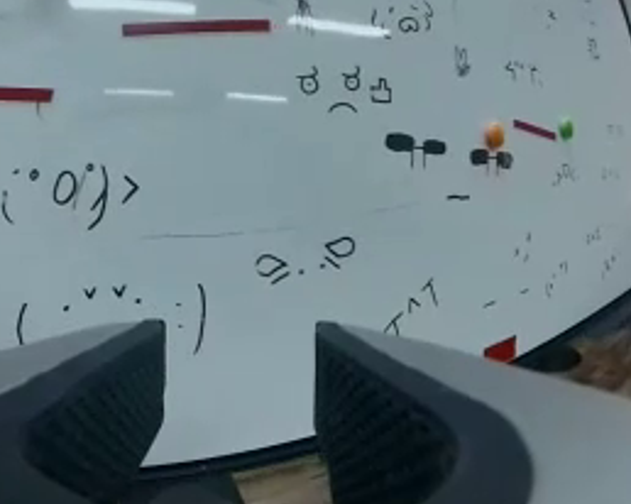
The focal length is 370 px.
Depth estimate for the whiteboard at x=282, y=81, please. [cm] 26.8 cm.
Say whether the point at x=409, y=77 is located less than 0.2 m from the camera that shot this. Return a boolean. False
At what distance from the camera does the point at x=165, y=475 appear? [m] 0.270 m.
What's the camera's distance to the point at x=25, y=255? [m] 0.200 m.
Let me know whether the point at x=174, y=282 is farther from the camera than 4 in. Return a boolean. True
